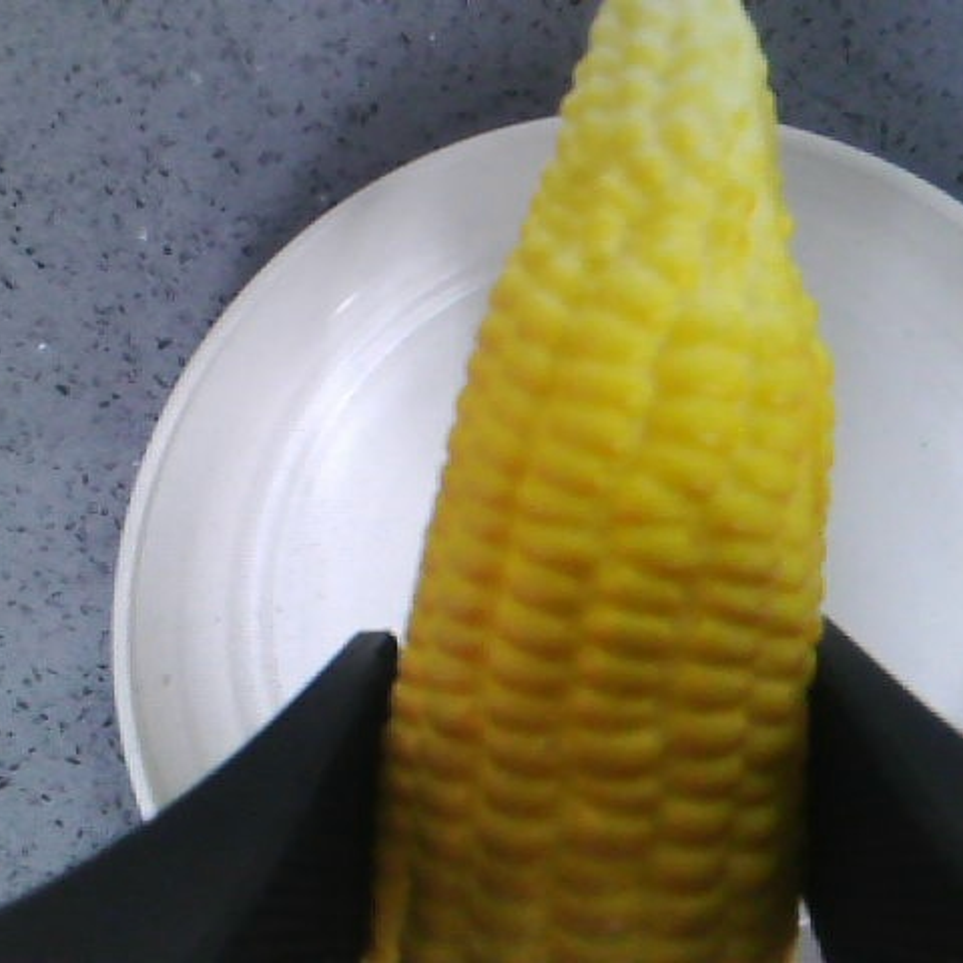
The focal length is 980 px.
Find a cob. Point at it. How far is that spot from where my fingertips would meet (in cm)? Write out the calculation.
Where the fingertips would meet: at (590, 680), depth ≈ 12.0 cm
Cob: at (590, 803), depth ≈ 8.8 cm
Ahead = object depth - fingertip depth = 8.8 - 12.0 = -3.2 cm
Right of the fingertips ≈ 0.0 cm
Down from the fingertips ≈ 0.3 cm
Distance = sqrt(ahead^2 + right^2 + down^2) = sqrt((-3.2)^2 + 0.0^2 + 0.3^2) = 3.2 cm
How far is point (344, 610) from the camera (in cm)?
20.6
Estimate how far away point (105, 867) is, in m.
0.069
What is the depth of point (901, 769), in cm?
8.2
